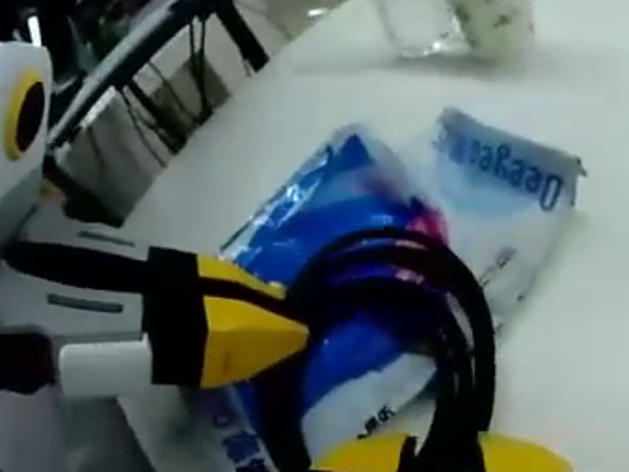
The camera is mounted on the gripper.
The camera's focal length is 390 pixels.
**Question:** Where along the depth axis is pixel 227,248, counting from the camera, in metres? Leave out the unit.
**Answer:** 0.249

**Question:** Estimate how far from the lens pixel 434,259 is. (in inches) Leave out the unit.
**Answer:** 5.9

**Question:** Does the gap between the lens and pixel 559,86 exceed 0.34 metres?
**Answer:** No

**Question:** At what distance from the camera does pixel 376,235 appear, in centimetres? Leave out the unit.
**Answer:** 17.1

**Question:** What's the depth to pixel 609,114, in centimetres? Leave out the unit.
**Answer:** 16.9

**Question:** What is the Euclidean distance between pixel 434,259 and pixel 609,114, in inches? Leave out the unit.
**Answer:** 5.6

